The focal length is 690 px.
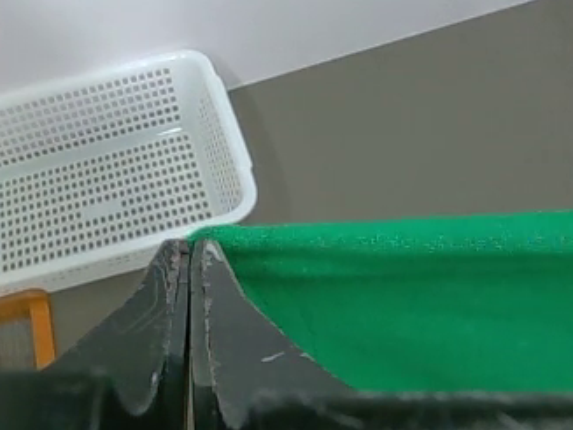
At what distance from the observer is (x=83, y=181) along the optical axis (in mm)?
840

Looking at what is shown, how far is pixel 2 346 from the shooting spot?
713 mm

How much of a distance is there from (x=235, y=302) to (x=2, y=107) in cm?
77.5

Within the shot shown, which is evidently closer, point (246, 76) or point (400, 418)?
point (400, 418)

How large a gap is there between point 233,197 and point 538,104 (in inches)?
16.45

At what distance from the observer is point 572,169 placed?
0.839 meters

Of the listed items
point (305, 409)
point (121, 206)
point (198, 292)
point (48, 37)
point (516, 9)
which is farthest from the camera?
point (516, 9)

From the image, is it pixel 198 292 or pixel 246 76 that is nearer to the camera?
pixel 198 292

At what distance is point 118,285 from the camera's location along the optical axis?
761 mm

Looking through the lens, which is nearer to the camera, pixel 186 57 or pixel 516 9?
pixel 186 57

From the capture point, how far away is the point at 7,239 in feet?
2.606

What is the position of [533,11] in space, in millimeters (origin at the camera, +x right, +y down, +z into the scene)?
(342, -285, 994)

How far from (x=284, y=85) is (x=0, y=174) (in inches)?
15.59

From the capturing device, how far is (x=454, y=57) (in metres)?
0.950

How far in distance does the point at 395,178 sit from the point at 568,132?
0.218 metres

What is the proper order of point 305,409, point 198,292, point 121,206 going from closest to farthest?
point 305,409
point 198,292
point 121,206

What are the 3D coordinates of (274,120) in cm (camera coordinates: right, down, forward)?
(-1.7, -12.4, 89.6)

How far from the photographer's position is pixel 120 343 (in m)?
0.088

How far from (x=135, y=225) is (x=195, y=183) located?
0.090m

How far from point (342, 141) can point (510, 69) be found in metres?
0.251

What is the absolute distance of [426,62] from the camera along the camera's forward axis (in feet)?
3.101

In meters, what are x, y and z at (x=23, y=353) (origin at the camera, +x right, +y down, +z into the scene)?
(-0.279, 0.148, 0.708)

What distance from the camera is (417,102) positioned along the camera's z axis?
904mm
